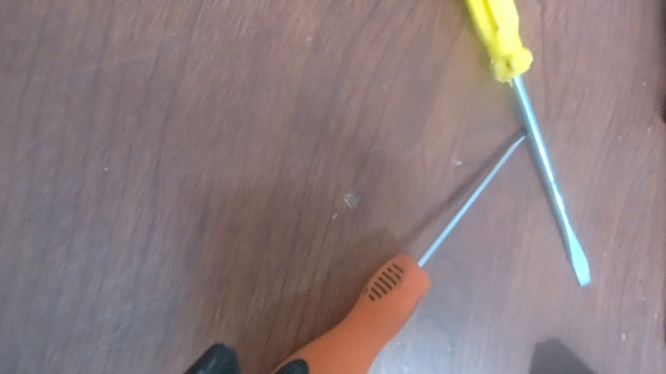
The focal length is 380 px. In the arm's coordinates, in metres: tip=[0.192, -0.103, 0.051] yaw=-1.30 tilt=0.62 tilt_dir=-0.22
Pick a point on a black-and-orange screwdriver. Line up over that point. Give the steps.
Black-and-orange screwdriver: at (353, 330)
Going straight down, the gripper lands at: (358, 305)
Error right in the image ~ -0.002 m
Error up in the image ~ -0.007 m
Image right, in the arm's axes = (cos(yaw), sin(yaw)) = (cos(-1.30), sin(-1.30)) = (0.267, -0.964)
Image up, in the arm's axes = (-sin(yaw), cos(yaw)) = (0.964, 0.267)
Move = error right * image right + error up * image up = -0.002 * (0.267, -0.964) + (-0.007) * (0.964, 0.267) = (-0.007, 0.000) m
New position = tip + move = (0.192, -0.103) + (-0.007, 0.000) = (0.185, -0.103) m
Distance to move = sqrt((-0.007)**2 + 0.000**2) = 0.007 m
Already lined up (within 0.02 m)? 0.007 < 0.02, so yes
